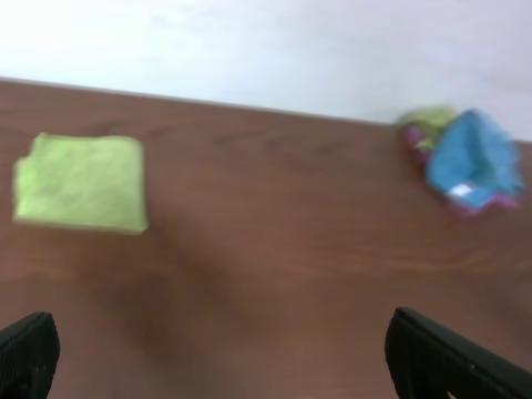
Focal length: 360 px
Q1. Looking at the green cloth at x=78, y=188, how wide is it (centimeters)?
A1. 15.0 cm

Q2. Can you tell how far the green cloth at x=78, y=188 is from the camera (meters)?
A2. 0.441 m

